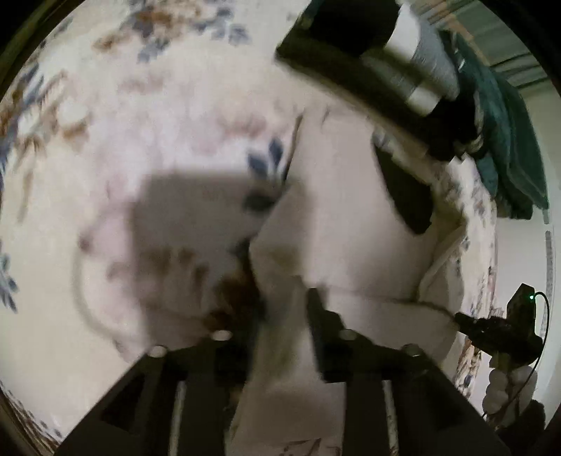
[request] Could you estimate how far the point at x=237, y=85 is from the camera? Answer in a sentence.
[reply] From the lens, the point at x=237, y=85 is about 6.0 inches away.
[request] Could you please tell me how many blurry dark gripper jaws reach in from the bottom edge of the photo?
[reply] Two jaws.
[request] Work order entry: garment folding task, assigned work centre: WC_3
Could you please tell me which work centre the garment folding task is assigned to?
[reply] The garment folding task is assigned to work centre WC_3.
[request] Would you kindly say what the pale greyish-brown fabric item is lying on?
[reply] It is lying on a light sheet with a floral pattern.
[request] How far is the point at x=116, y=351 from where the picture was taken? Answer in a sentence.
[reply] The depth of the point at x=116, y=351 is 3.9 inches.
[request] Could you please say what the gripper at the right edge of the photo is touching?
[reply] It is touching the edge of a pale greyish-brown piece of fabric.
